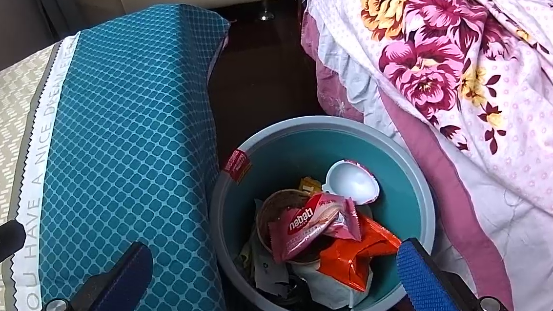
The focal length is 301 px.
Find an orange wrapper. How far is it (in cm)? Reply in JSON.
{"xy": [353, 255], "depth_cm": 30.2}
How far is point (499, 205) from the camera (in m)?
0.223
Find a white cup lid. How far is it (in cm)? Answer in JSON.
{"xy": [351, 181], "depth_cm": 38.8}
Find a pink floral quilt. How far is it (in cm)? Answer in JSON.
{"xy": [499, 50], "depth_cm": 23.7}
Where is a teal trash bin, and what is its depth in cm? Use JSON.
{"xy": [416, 181], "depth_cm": 30.2}
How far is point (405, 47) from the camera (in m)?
0.325
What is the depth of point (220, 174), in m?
0.316
